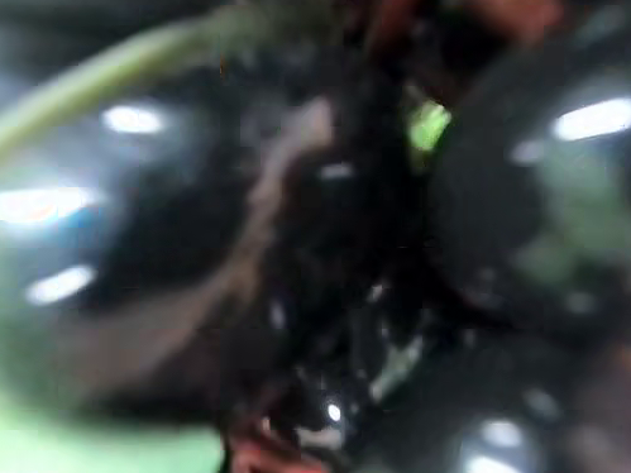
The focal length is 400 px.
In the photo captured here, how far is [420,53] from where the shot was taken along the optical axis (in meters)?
0.070

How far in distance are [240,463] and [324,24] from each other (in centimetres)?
7.9

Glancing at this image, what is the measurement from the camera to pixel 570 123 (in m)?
0.052

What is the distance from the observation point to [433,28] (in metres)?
0.067

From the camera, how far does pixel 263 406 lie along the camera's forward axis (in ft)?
0.230

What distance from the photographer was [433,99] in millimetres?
74

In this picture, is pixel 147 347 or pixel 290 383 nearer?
pixel 147 347

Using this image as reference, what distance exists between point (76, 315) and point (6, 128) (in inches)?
0.89

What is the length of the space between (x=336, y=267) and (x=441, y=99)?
35 mm

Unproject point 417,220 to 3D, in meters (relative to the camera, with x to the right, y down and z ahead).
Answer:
(0.019, -0.003, 0.079)

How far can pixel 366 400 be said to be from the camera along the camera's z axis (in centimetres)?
7.7

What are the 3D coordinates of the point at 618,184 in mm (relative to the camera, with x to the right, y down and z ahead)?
(35, -6, 50)

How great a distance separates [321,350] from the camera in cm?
7.8

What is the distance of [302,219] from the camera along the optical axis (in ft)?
0.194

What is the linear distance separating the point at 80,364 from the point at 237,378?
2.3 centimetres

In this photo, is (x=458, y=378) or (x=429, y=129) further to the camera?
(x=429, y=129)

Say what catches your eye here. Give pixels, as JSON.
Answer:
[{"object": "green stem", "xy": [86, 82]}]

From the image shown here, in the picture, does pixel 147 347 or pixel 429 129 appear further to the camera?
pixel 429 129
